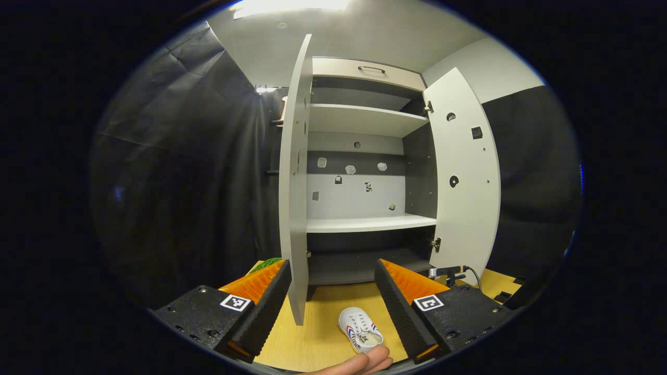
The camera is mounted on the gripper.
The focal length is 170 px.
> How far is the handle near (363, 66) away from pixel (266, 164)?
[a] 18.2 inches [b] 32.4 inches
b
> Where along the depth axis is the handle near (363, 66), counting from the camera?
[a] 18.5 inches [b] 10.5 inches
a
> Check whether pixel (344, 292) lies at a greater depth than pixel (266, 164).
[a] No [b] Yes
a
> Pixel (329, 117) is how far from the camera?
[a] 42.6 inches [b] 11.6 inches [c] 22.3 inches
c
